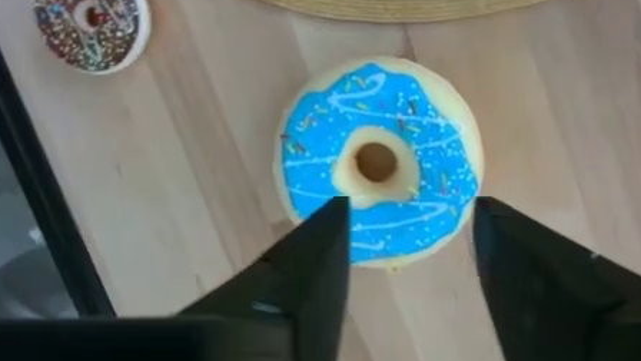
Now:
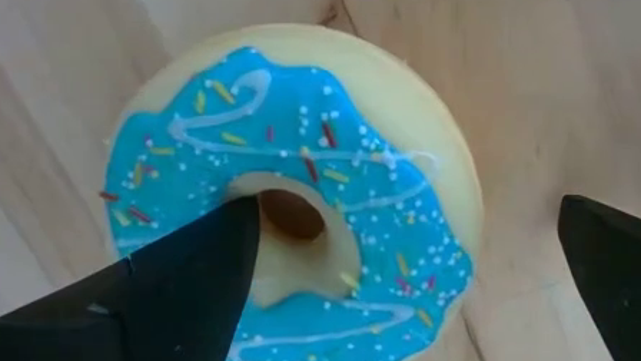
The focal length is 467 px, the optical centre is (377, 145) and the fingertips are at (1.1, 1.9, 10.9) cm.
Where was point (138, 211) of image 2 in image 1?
[300, 145]
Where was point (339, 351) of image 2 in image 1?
[404, 232]
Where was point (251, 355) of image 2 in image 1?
[354, 236]
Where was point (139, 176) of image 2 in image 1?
[306, 124]
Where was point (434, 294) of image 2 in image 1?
[458, 196]
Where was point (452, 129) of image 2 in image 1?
[469, 117]
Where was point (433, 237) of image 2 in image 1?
[460, 163]
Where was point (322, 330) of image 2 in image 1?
[396, 219]
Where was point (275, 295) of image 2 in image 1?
[368, 204]
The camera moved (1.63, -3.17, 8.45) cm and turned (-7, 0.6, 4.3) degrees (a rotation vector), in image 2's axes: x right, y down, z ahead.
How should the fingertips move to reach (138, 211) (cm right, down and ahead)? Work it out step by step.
In image 1: (300, 145)
Lens distortion: small
Without the rotation = (300, 145) rotated by (7, -0.6, -4.3) degrees = (292, 94)
Disparity in x = 292 - 138 = 154 px
Pixels from centre = 292 - 377 = -85 px
Depth = (focal length * move right - pixels from centre * move ahead) / disparity = (467 * 1.63 - (-85) * 8.45) / 154 = (761.21 - (-718.25)) / 154 = 1479.46 / 154 = 9.6 cm
Right of the camera = (x - centre x) * depth / focal length = (138 - 377) * 9.6 / 467 = -4.9 cm
Down from the camera = (y - centre y) * depth / focal length = (211 - 145) * 9.6 / 467 = 1.4 cm
From the fingertips = (right, down, depth) - fingertips = (-4.9, 1.4, 9.6) - (1.1, 1.9, 10.9) = (-6.0, -0.5, -1.3) cm
Between the fingers? no
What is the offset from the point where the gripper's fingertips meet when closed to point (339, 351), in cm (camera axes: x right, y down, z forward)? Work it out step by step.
In image 1: (404, 232)
Lens distortion: small
Without the rotation = (404, 232) rotated by (7, -0.6, -4.3) degrees = (403, 172)
Disparity in y = 172 - 351 = -179 px
Pixels from centre = 172 - 145 = 27 px
Depth = (focal length * move down - pixels from centre * move ahead) / disparity = (467 * (-3.17) - 27 * 8.45) / (-179) = (-1480.39 - 228.15) / (-179) = -1708.54 / (-179) = 9.5 cm
Right of the camera = (x - centre x) * depth / focal length = (339 - 377) * 9.5 / 467 = -0.8 cm
Down from the camera = (y - centre y) * depth / focal length = (351 - 145) * 9.5 / 467 = 4.2 cm
From the fingertips = (right, down, depth) - fingertips = (-0.8, 4.2, 9.5) - (1.1, 1.9, 10.9) = (-1.9, 2.3, -1.4) cm
Between the fingers? maybe
